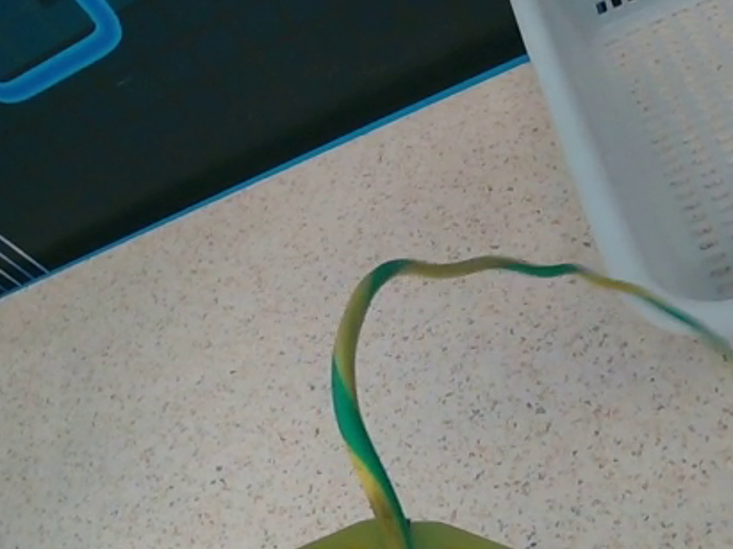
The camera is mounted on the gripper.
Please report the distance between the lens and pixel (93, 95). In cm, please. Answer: The depth is 55cm.
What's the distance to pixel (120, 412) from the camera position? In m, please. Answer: I'd say 0.51m.
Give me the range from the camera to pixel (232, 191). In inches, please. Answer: 24in, roughly.
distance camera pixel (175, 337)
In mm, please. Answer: The depth is 531mm.
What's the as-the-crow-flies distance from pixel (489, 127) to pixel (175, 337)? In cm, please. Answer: roughly 28cm
